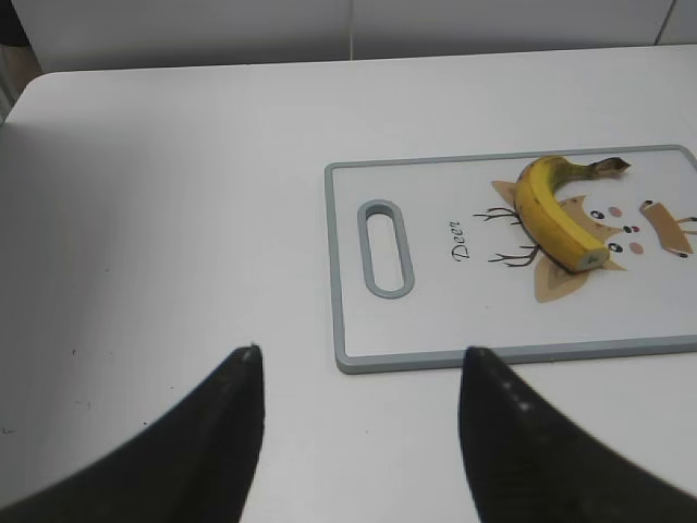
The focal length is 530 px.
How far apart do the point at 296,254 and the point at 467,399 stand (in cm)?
36.4

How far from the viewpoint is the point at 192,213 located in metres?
0.503

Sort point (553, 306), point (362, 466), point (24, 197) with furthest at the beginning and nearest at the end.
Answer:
point (24, 197) > point (553, 306) > point (362, 466)

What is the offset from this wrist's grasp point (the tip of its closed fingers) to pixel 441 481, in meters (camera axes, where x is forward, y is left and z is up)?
(0.219, -0.055, -0.116)

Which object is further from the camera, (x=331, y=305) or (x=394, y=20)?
(x=394, y=20)

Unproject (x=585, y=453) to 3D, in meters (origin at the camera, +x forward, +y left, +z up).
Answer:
(0.077, -0.033, -0.030)

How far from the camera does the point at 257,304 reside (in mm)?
431

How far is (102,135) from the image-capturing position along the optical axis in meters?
0.587

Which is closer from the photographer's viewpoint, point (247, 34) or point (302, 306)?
point (302, 306)

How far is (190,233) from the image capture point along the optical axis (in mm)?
485

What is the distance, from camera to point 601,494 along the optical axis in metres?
0.066

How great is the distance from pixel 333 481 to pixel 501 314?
177 mm

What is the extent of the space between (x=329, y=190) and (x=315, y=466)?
0.846ft

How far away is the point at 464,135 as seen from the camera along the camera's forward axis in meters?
0.575

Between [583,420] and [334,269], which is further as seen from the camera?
[334,269]

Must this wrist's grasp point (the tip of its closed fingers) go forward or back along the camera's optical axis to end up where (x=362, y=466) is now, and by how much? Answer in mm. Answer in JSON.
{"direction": "forward", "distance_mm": 226}

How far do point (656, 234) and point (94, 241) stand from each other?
0.495m

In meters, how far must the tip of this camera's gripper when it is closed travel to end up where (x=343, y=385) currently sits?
0.273

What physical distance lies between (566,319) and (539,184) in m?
0.123

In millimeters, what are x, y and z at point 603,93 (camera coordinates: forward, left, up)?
(623, -292, 175)

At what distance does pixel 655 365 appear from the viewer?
392 millimetres

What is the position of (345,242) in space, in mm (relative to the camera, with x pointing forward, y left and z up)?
(468, 5, 2)

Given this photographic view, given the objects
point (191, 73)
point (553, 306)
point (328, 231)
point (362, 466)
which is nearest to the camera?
point (362, 466)

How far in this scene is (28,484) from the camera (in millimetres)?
342

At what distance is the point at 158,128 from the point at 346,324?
1.105 ft

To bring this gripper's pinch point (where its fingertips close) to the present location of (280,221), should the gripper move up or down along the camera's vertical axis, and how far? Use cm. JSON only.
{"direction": "up", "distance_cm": 5.4}

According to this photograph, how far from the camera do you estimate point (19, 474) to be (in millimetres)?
346
